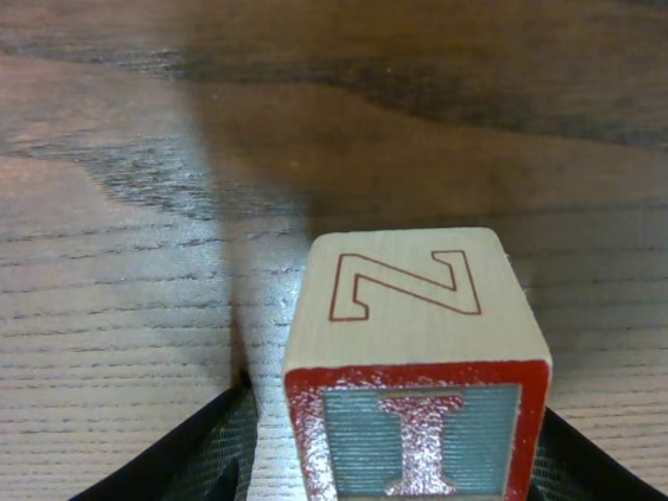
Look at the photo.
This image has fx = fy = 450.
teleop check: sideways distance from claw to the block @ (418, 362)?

Right 0.6 cm

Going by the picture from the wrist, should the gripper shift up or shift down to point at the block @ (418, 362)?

Up

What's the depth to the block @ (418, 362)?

4.9 cm

